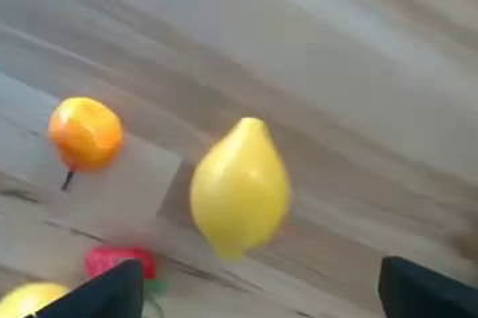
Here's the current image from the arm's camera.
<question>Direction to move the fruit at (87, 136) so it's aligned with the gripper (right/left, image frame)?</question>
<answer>Right</answer>
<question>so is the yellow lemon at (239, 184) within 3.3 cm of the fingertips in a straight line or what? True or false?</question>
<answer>False</answer>
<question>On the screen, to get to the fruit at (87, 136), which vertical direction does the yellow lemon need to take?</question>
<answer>Up</answer>
